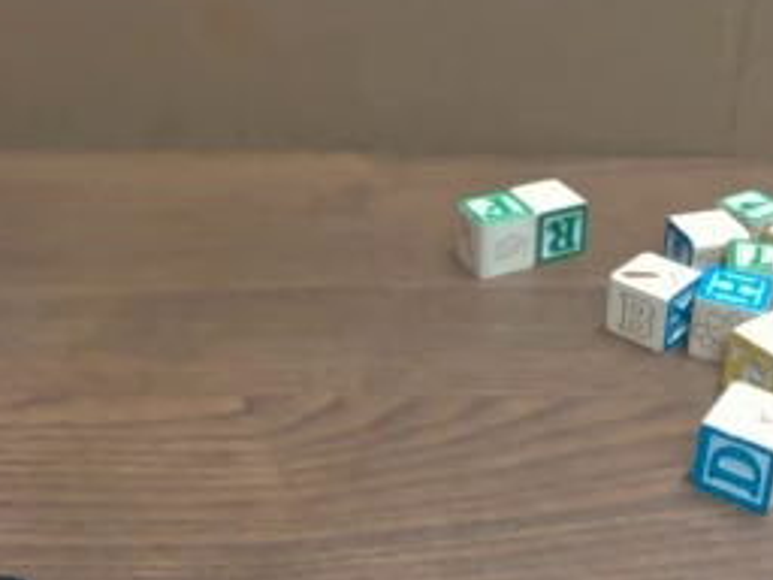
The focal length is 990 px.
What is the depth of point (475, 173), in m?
0.597
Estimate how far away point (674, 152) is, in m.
0.636
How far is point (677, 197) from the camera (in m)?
0.575
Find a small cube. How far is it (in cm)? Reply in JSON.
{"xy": [744, 454], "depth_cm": 34.2}
